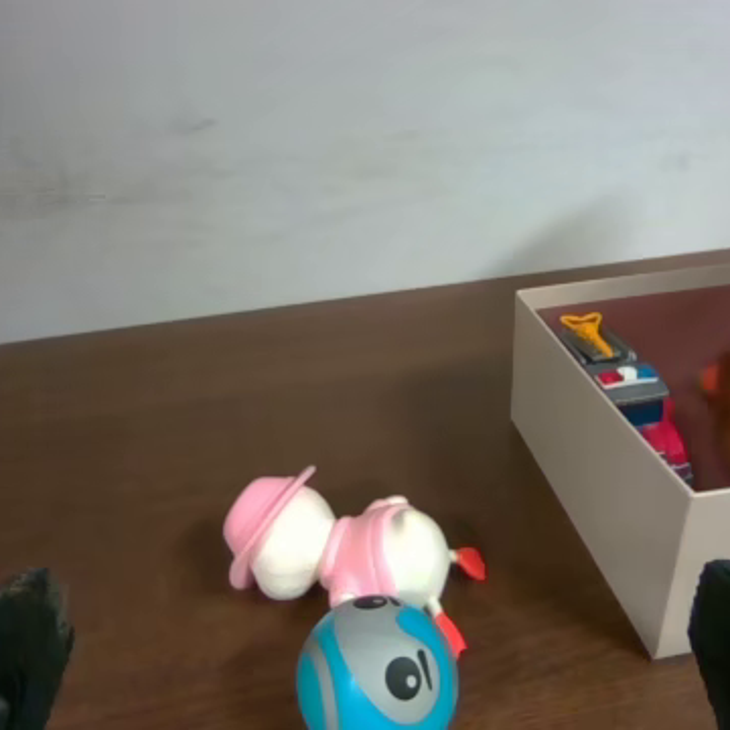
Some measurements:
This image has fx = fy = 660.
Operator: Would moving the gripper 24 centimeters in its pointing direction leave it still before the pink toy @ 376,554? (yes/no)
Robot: No
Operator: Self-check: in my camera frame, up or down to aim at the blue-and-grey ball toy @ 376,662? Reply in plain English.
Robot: Go down.
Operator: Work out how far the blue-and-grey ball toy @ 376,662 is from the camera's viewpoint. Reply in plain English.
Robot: That's 22.0 centimeters.
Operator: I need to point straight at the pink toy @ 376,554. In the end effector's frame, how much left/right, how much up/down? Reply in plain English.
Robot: Shift 0.4 centimeters to the left and 12.6 centimeters down.
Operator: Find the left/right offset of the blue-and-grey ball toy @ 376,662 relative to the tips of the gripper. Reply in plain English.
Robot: It's 0.3 centimeters to the left.
